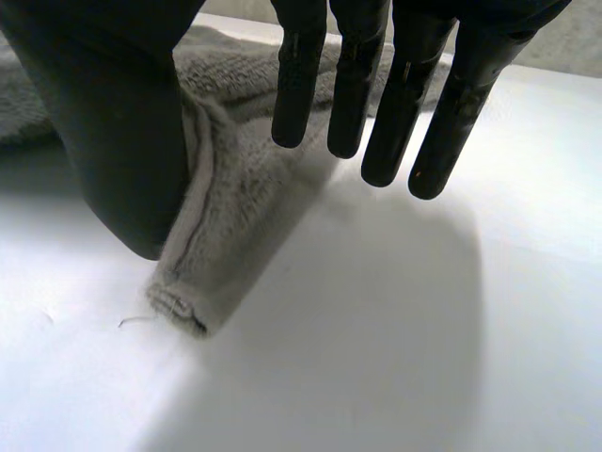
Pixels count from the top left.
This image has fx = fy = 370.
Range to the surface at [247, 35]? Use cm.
59.5 cm

